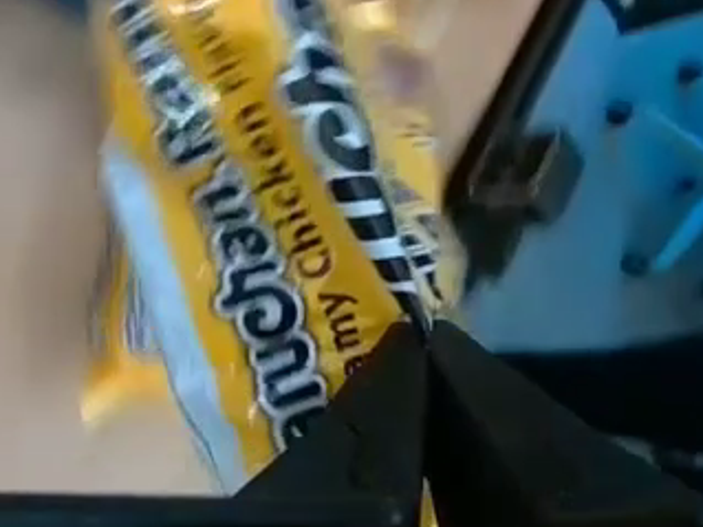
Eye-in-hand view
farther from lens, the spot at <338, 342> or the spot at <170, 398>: The spot at <170, 398>.
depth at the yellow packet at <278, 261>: 11.0 cm.
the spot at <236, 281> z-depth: 11.1 cm.
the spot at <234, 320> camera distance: 11.0 cm.
